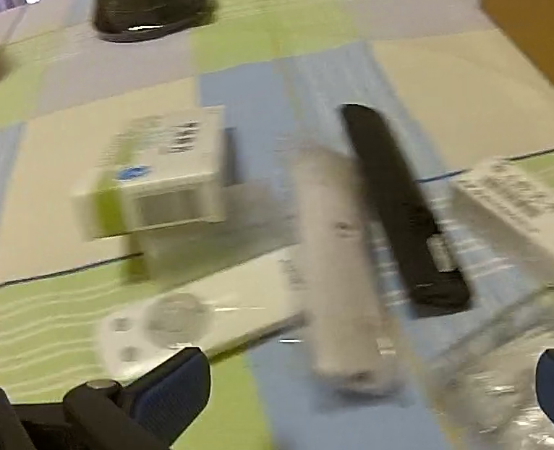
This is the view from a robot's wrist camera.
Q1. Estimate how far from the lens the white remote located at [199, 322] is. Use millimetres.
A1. 241 millimetres

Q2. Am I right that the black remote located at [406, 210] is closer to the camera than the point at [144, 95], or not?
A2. Yes

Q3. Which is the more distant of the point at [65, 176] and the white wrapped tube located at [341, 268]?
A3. The point at [65, 176]

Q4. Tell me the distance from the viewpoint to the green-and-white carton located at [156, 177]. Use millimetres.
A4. 244 millimetres

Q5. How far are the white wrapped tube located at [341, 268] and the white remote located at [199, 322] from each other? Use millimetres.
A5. 69 millimetres

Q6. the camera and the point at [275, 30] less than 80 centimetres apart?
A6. Yes

